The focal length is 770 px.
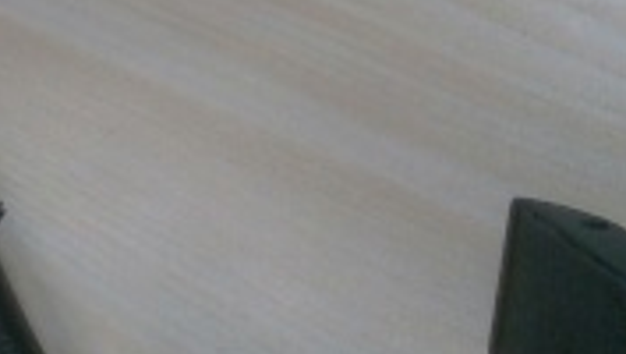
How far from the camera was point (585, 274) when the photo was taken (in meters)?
0.086

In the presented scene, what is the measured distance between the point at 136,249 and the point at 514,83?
8.8cm

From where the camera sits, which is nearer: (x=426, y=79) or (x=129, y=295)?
(x=129, y=295)

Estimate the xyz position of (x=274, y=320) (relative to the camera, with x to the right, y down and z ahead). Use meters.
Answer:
(-0.008, 0.027, 0.147)

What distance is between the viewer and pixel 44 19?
198 mm

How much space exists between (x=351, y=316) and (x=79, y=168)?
2.77 inches

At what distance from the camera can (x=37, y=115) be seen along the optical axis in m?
0.180

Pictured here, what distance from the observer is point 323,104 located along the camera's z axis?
174 mm

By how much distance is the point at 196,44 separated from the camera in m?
0.188

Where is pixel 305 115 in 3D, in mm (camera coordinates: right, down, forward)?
(-2, -14, 173)

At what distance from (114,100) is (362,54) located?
59 millimetres

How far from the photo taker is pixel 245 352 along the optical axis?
144 millimetres

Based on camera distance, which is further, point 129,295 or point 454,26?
point 454,26

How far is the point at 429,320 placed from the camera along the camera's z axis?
0.145m

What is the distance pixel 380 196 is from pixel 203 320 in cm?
4.4

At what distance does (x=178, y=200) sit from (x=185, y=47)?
4.4 centimetres

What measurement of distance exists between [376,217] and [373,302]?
0.018 meters

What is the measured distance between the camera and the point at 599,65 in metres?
0.175

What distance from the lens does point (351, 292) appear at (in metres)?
0.149

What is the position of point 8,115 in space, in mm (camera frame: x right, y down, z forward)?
(-75, -15, 180)

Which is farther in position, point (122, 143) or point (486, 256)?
point (122, 143)
